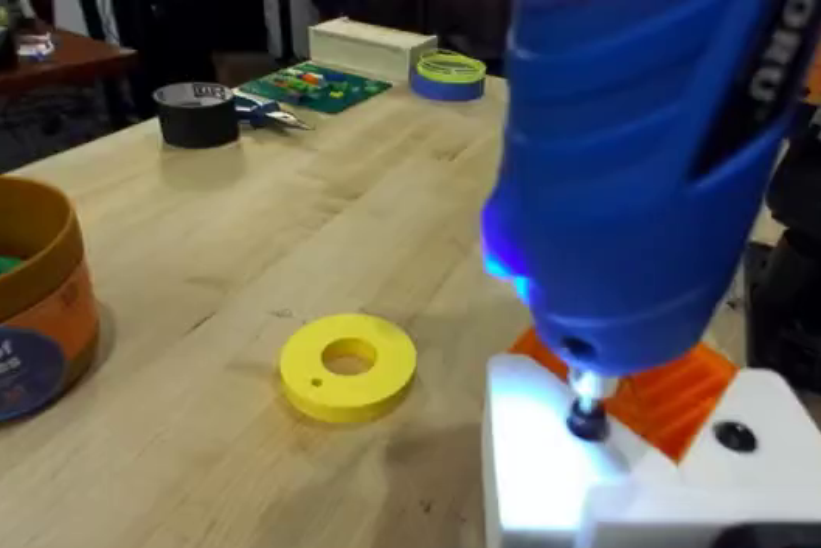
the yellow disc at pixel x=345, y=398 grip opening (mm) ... 85
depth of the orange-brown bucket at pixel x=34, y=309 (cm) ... 30
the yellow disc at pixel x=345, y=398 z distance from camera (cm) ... 35
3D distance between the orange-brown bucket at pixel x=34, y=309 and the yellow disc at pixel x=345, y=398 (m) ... 0.17
